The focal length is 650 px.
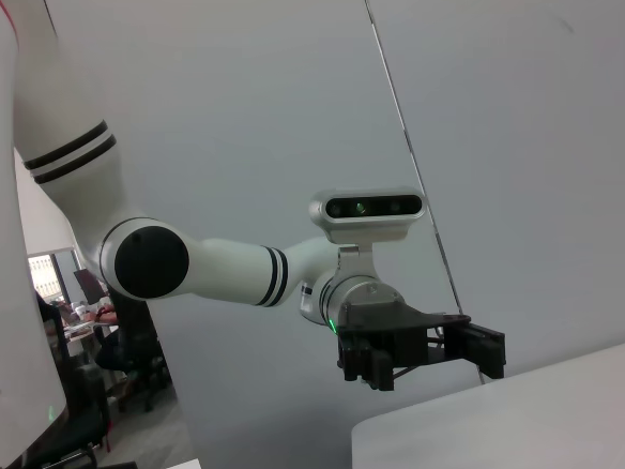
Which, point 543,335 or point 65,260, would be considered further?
point 65,260

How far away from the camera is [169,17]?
2.814ft

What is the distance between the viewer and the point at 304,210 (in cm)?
87.6

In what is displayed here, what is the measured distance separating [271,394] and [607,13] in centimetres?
67.1

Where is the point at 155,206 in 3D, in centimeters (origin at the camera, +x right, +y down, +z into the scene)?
(-21.2, -3.8, 88.3)

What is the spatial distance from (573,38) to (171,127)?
54.1 cm

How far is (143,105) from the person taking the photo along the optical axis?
87.0cm

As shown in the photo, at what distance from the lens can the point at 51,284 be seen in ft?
15.619

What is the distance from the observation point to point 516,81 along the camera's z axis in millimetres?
853

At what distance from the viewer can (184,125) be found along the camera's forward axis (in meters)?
0.870

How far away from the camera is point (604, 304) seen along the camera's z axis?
2.853 ft

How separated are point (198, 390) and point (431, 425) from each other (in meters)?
0.317

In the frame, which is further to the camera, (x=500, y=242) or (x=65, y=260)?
(x=65, y=260)

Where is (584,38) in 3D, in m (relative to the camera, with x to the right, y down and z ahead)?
(0.356, -0.257, 0.844)

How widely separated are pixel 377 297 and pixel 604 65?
19.44 inches

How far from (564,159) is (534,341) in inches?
9.75

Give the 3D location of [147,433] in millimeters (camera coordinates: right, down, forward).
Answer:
(-884, 1063, 3529)

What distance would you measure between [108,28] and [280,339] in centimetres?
47.2

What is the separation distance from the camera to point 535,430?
0.686 m

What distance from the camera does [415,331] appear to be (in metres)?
0.512
